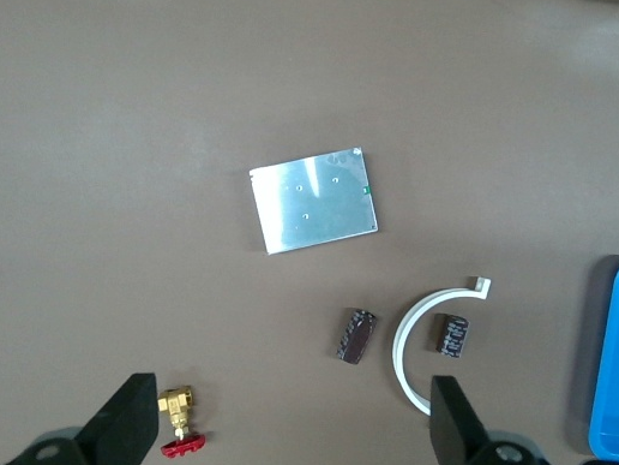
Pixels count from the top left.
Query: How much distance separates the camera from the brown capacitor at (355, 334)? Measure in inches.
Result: I'd say 21.9in.
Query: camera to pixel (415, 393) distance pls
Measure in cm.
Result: Maybe 57.0cm.
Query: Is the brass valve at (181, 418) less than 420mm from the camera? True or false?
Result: false
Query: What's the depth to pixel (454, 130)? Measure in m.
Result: Roughly 0.569m.
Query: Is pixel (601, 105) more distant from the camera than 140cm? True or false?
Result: false
